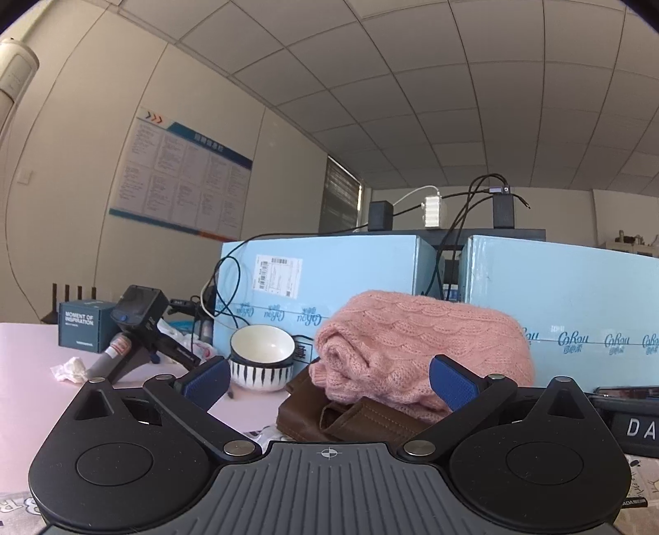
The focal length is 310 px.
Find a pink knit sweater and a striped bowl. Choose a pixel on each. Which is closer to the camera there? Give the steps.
Pink knit sweater: at (416, 341), depth: about 27.2 cm
Striped bowl: at (261, 362), depth: about 49.4 cm
Compare the depths: 27.2 < 49.4
Closer to the camera: pink knit sweater
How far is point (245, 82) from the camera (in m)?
2.186
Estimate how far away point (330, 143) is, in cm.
328.1
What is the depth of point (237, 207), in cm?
244.1
